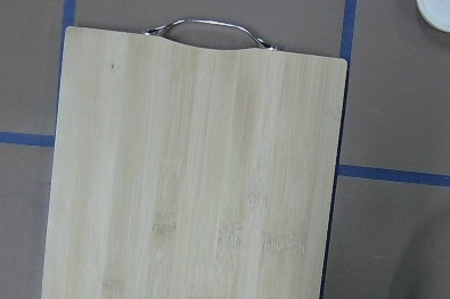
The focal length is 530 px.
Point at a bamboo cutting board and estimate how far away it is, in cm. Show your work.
Location: (191, 226)
Edge pixels: (48, 214), (324, 246)
Apparent size = √((324 − 48)² + (246 − 214)²) = 278 px
Physical size ≈ 24.3 cm
Distance = focal length × physical size / apparent size = 530 × 24.3 / 278 = 46.3 cm
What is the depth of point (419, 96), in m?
0.47
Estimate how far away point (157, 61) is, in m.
0.45
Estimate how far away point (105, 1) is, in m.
0.46
